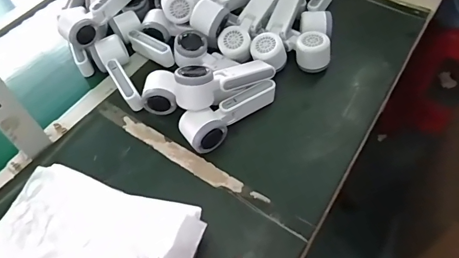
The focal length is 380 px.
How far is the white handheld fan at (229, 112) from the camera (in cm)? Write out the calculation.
Endpoints: (179, 130), (275, 91)
Real span ≈ 16.2 cm
Span in pixels = √((275 - 179)² + (130 - 91)²) = 104 px
Depth = focal length × real span / span in pixels = 380 × 16.2 / 104 = 59.2 cm
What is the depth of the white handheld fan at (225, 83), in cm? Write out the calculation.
Endpoints: (175, 84), (274, 76)
Real span ≈ 15.7 cm
Span in pixels = √((274 - 175)² + (84 - 76)²) = 99 px
Depth = focal length × real span / span in pixels = 380 × 15.7 / 99 = 60.3 cm
